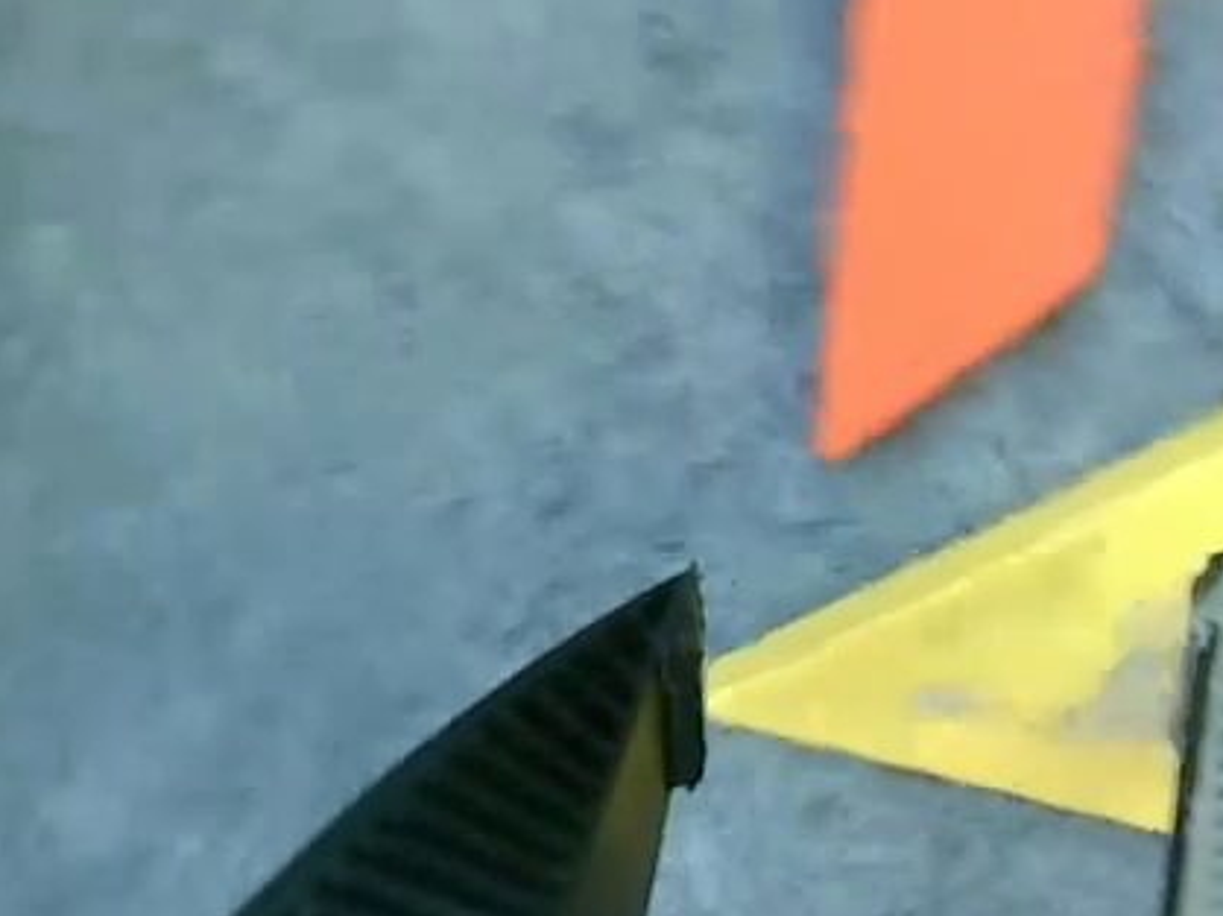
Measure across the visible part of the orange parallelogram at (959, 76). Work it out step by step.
True size ~ 2.6 cm
Edge pixels: (849, 59), (1135, 105)
Size in the image = sqrt((1135 - 849)**2 + (105 - 59)**2) = 290 px
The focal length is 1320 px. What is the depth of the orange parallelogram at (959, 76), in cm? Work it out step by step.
Depth = focal length * true size / size in the image = 1320 * 2.6 / 290 = 11.8 cm
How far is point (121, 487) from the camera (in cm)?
15.1
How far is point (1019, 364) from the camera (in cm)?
13.6
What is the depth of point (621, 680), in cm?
11.3
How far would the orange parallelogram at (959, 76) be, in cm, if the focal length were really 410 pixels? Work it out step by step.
Depth = focal length * true size / size in the image = 410 * 2.6 / 290 = 3.7 cm
